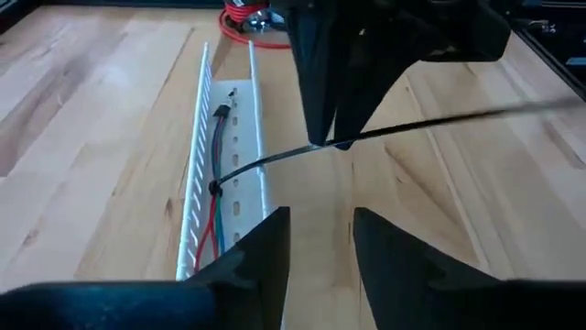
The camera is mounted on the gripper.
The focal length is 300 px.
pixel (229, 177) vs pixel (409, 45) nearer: pixel (409, 45)
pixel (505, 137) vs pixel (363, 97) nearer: pixel (363, 97)
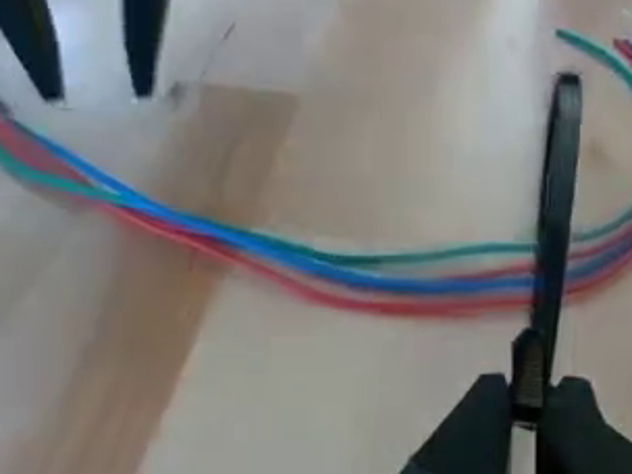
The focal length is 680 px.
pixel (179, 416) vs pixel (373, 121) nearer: pixel (179, 416)
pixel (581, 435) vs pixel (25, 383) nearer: pixel (581, 435)
